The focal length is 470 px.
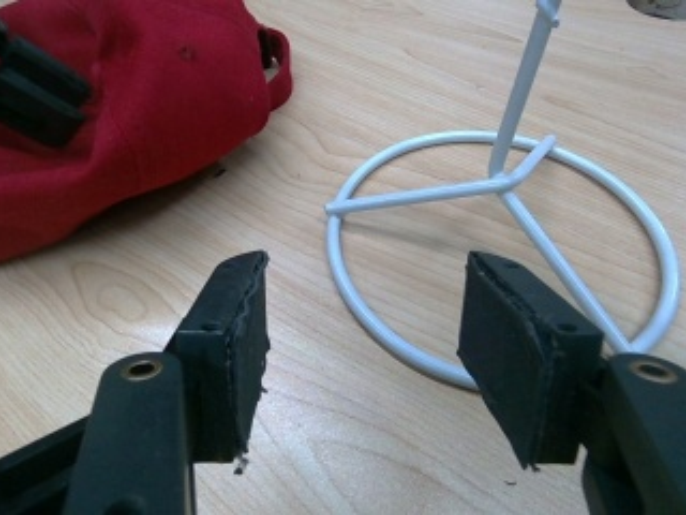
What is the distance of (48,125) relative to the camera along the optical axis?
0.681 feet

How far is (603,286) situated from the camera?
0.180 metres

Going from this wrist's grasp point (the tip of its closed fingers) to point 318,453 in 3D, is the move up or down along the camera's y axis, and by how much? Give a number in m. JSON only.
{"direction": "down", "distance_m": 0.054}

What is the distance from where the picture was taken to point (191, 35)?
18.3cm

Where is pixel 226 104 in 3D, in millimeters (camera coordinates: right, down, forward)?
(-48, -63, 189)

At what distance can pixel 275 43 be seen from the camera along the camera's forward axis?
0.254 metres

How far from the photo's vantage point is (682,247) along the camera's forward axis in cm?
19.1

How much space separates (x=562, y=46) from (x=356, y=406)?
0.265 meters

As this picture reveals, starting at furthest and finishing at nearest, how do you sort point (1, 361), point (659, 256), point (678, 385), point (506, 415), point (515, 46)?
point (515, 46) > point (659, 256) > point (1, 361) > point (506, 415) > point (678, 385)

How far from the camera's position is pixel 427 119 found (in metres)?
0.248

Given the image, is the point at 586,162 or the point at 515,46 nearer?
the point at 586,162

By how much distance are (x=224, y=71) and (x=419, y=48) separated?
0.512 ft

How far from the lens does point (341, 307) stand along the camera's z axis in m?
0.175

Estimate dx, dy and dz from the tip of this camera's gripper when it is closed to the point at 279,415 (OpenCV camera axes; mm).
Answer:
(-25, 44, 37)

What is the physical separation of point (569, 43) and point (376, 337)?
0.245 meters

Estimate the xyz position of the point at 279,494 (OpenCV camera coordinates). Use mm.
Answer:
(-19, 69, 135)

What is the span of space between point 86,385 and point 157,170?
85 mm

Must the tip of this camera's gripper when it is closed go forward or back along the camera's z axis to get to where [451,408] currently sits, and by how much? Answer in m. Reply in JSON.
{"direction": "forward", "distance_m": 0.038}

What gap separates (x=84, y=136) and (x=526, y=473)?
235 millimetres

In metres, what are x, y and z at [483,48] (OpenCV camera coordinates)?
(0.088, -0.131, 0.294)

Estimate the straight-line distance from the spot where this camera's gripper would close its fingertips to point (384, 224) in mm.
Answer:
92

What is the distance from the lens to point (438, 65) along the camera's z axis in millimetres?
281

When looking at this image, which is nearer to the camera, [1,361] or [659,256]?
[1,361]

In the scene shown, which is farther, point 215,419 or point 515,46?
point 515,46

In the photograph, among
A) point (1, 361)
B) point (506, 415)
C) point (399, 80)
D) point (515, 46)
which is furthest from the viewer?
point (515, 46)

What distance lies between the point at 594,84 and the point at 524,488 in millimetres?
228

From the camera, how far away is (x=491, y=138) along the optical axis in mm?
231
